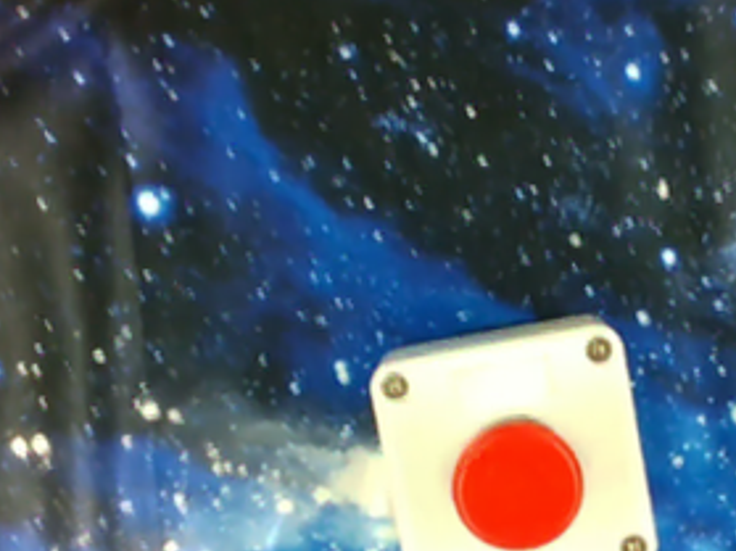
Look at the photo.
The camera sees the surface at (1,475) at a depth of 41cm.
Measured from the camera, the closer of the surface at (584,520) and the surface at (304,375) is the surface at (584,520).
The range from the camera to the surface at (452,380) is 33cm.
